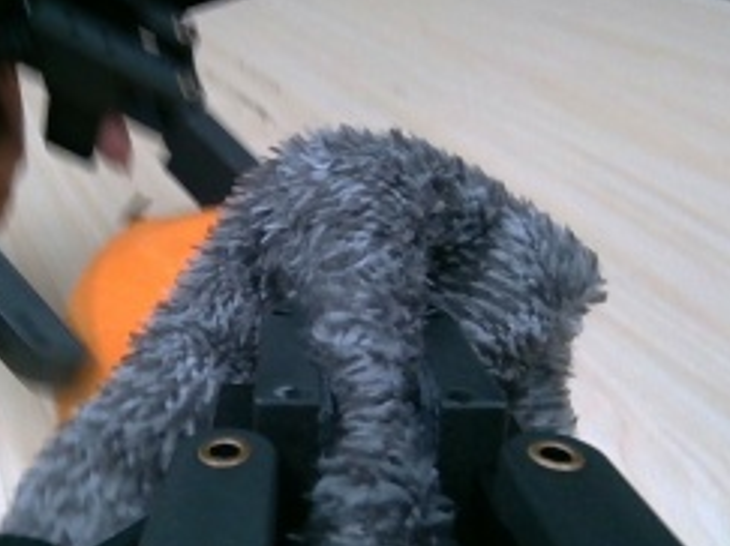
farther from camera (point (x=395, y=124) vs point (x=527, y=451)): point (x=395, y=124)
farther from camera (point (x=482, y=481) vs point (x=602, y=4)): point (x=602, y=4)
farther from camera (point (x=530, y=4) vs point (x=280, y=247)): point (x=530, y=4)
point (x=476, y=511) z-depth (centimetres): 7
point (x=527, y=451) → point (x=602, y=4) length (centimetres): 51
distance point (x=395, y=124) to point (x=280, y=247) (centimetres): 31
